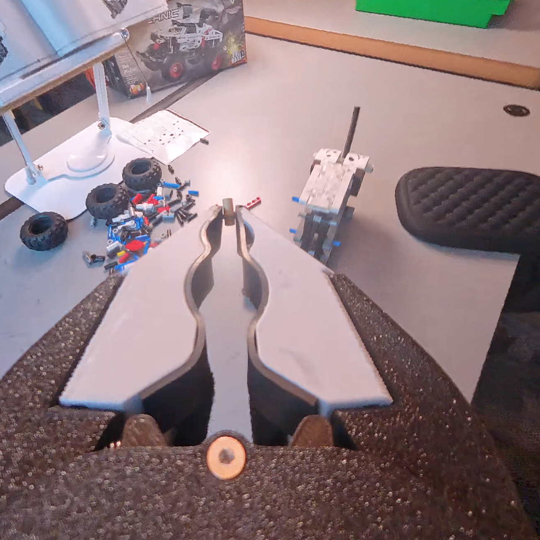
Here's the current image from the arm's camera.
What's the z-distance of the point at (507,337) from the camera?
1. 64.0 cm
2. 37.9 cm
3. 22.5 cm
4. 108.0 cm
4
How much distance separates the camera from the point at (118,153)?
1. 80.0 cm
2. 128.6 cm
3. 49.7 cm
3
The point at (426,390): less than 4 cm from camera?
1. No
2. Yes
1
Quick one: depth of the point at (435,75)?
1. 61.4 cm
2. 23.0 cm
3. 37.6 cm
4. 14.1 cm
1
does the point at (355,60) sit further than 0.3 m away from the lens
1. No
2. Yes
2
